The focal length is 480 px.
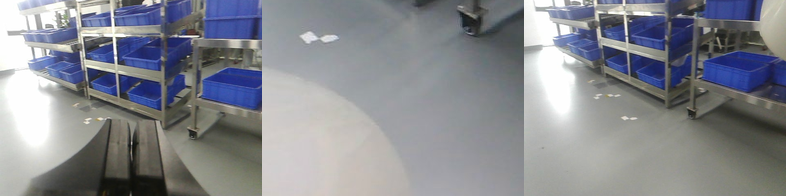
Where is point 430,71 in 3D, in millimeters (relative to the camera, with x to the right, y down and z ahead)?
(125, -87, 1599)

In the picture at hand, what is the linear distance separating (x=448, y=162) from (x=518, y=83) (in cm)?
37.6

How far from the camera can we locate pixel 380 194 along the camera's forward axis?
123 mm

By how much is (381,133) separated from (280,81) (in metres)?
0.04

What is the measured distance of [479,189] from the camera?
1.25 metres

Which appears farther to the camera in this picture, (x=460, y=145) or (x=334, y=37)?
(x=334, y=37)

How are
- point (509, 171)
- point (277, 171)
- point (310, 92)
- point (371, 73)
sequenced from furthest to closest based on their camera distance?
point (371, 73)
point (509, 171)
point (310, 92)
point (277, 171)

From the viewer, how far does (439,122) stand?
56.48 inches

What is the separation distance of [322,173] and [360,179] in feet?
0.04

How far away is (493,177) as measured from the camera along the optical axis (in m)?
1.27

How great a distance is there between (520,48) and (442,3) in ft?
1.28

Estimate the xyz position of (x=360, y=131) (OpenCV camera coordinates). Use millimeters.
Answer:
(-10, 10, 142)

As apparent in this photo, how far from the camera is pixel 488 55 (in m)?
1.62

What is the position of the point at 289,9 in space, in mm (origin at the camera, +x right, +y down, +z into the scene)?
(-416, -358, 1955)

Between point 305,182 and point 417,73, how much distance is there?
4.935ft

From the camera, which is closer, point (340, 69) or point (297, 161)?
point (297, 161)

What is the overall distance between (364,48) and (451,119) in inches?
18.29

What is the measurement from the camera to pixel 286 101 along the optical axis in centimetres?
12.8

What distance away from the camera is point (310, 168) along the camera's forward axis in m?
0.11

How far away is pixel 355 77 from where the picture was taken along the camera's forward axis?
1622 millimetres

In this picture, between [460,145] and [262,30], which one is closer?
[460,145]

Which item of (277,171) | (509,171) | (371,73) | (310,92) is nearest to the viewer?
(277,171)

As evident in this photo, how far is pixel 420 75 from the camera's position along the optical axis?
5.220ft
